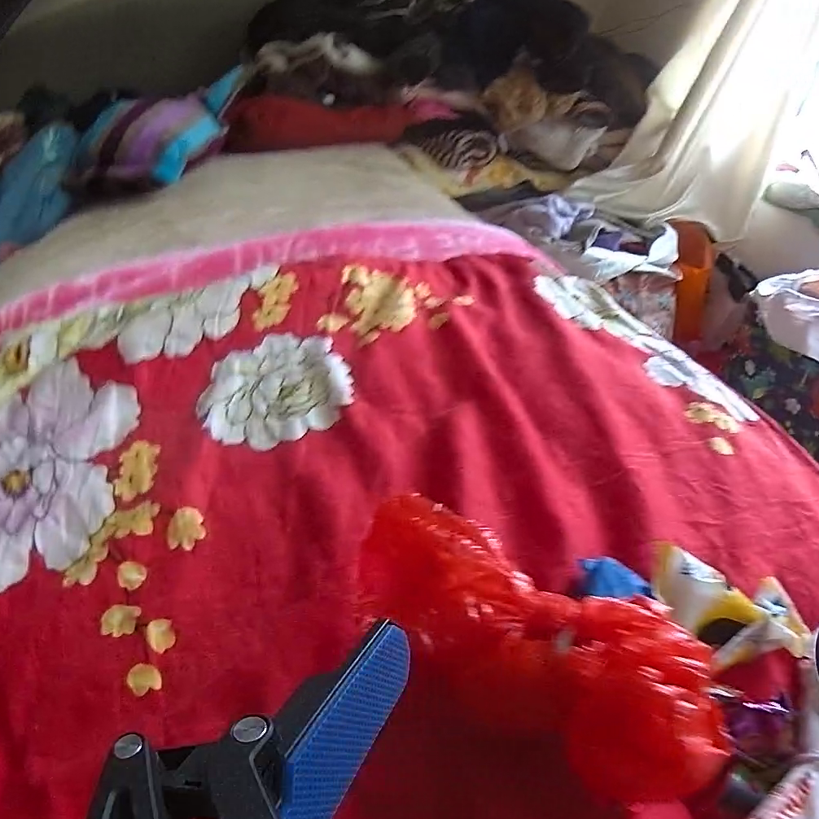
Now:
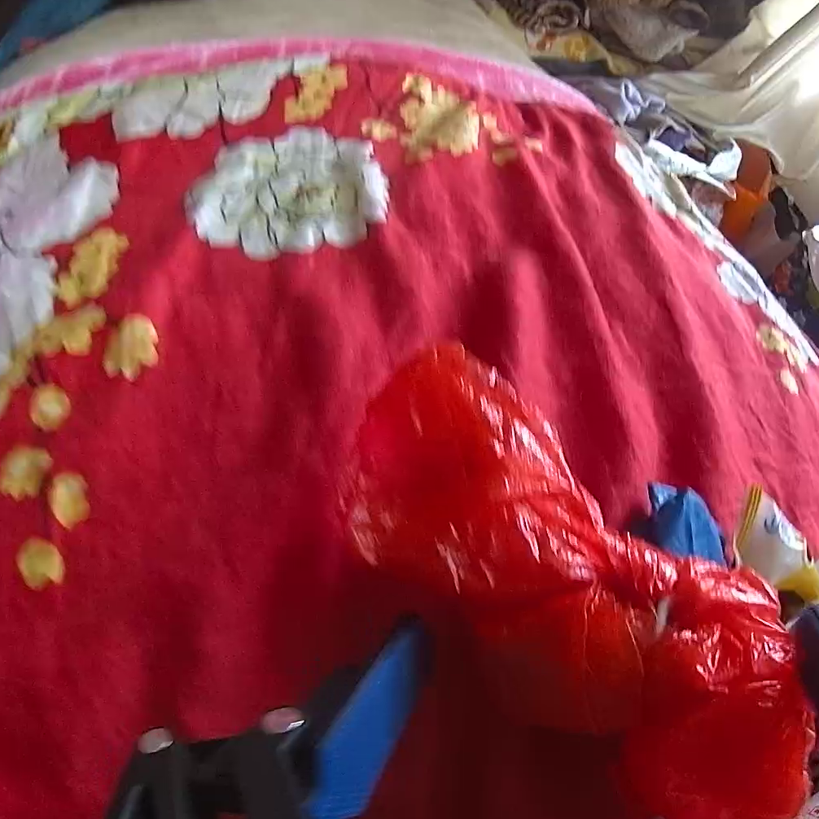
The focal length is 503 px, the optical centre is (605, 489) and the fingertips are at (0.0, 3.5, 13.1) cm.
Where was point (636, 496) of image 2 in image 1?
[572, 571]
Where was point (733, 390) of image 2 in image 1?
[663, 468]
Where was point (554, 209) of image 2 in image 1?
[485, 356]
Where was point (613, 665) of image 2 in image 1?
[524, 677]
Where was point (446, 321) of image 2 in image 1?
[410, 473]
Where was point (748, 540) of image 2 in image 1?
[667, 585]
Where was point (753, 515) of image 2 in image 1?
[667, 564]
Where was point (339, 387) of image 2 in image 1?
[341, 536]
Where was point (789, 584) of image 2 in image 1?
[719, 613]
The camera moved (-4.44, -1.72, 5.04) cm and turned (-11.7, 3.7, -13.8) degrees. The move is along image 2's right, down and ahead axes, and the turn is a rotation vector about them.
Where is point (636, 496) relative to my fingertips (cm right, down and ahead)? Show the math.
Same point in image 1: (572, 571)
Lens distortion: small
Without the rotation = (572, 571) rotated by (11.7, -3.7, 13.8) degrees = (534, 455)
Disparity in x = 534 - 636 = -102 px
Pixels from centre = 534 - 605 = -71 px
Depth = (focal length * move right - pixels from centre * move ahead) / disparity = (503 * (-4.44) - (-71) * 5.04) / (-102) = (-2233.32 - (-357.84)) / (-102) = -1875.48 / (-102) = 18.4 cm
Right of the camera = (x - centre x) * depth / focal length = (636 - 605) * 18.4 / 503 = 1.1 cm
Down from the camera = (y - centre y) * depth / focal length = (496 - 489) * 18.4 / 503 = 0.3 cm
Offset = (right, down, depth) - fingertips = (1.1, 0.3, 18.4) - (0.0, 3.5, 13.1) = (1.1, -3.2, 5.3) cm
Is that point where the fingertips would close? no
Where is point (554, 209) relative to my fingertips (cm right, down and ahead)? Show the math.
Same point in image 1: (485, 356)
Lens distortion: large, but it has little effect on this depth
Without the rotation = (485, 356) rotated by (11.7, -3.7, 13.8) degrees = (491, 203)
Disparity in x = 491 - 554 = -63 px
Pixels from centre = 491 - 605 = -114 px
Depth = (focal length * move right - pixels from centre * move ahead) / disparity = (503 * (-4.44) - (-114) * 5.04) / (-63) = (-2233.32 - (-574.56)) / (-63) = -1658.76 / (-63) = 26.3 cm
Right of the camera: about -3.1 cm
Down from the camera: about -16.5 cm
Offset = (right, down, depth) - fingertips = (-3.1, -16.5, 26.3) - (0.0, 3.5, 13.1) = (-3.1, -20.0, 13.2) cm
Is that point where the fingertips would close? no
